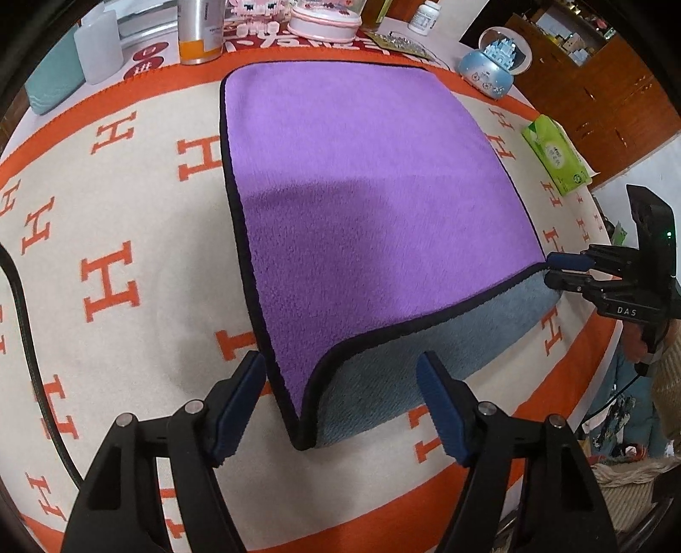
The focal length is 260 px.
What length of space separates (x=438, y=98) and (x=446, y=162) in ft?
0.39

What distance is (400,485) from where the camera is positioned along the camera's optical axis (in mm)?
133

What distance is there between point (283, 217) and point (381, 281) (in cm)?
7.1

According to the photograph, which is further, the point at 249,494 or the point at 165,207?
the point at 165,207

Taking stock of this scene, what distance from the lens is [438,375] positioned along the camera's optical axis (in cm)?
9.1

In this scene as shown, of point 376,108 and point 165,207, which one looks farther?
point 376,108

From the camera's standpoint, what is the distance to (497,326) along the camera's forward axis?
163 millimetres

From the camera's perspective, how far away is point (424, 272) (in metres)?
0.17

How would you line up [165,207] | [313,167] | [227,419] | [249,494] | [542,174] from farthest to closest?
[542,174] > [313,167] > [165,207] > [249,494] > [227,419]

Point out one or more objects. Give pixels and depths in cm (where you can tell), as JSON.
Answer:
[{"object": "metal can", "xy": [199, 33]}, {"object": "orange-lettered tablecloth", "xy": [127, 238], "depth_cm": 12.5}]

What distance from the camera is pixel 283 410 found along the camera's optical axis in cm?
12.6

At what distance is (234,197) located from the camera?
0.485 ft

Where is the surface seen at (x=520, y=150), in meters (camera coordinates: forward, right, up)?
(0.290, 0.280, 0.213)

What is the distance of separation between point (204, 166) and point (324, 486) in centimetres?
22.0

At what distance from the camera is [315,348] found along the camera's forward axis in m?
0.14

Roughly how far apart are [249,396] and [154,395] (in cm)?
7.8

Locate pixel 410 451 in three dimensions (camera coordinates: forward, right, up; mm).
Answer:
(141, 46, -105)

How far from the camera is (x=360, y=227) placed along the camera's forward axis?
164 mm
